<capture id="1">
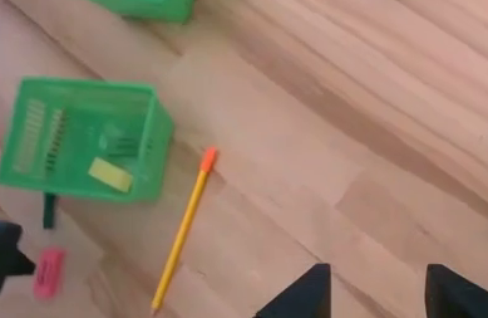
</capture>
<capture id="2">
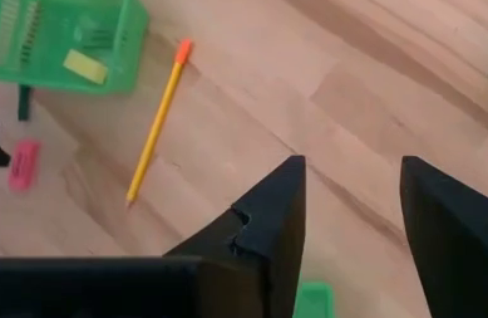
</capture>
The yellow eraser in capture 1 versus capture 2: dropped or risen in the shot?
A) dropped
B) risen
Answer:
A) dropped
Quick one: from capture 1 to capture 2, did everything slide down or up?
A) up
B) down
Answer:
A) up
